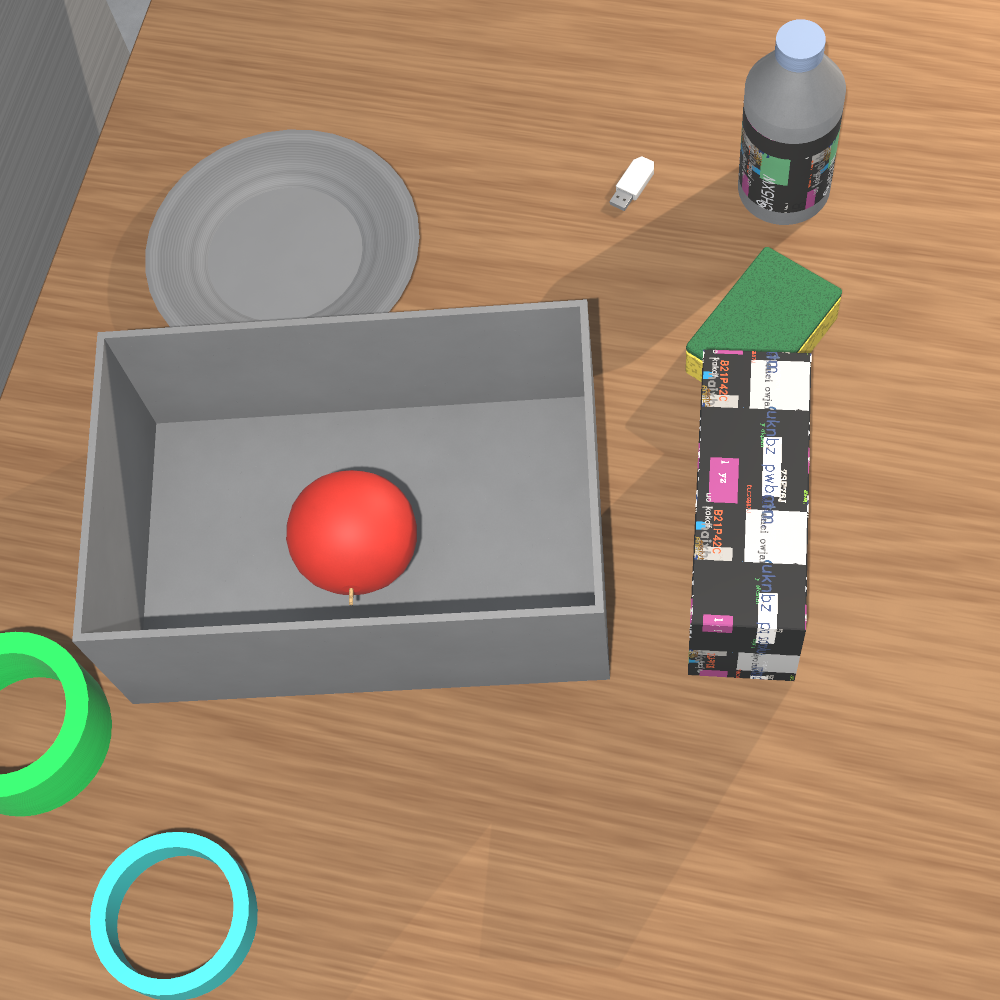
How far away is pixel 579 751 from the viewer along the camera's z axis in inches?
40.51

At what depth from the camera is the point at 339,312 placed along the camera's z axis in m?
1.16

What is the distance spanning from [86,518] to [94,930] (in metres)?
0.24

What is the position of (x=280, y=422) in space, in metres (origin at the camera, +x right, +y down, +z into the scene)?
(-0.147, -0.052, 1.135)

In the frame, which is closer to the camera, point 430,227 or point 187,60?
point 430,227

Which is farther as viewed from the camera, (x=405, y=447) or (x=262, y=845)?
(x=405, y=447)

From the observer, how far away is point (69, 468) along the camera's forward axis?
1.14 m

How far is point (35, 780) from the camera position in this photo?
3.285 ft

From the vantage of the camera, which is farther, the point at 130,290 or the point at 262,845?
the point at 130,290

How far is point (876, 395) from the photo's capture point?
1.11 m

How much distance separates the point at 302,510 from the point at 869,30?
1.823 ft

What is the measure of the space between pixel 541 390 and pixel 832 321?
7.83 inches

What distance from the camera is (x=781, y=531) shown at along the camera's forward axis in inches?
38.35

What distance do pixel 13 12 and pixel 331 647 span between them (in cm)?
79.0

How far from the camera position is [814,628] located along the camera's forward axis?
1047mm

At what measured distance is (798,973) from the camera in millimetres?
965

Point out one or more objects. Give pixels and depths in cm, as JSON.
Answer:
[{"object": "plug", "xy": [632, 182], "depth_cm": 118.2}, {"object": "box", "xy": [751, 516], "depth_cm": 98.0}]

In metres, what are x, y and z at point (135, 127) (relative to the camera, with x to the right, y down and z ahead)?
(-0.268, -0.274, 1.249)
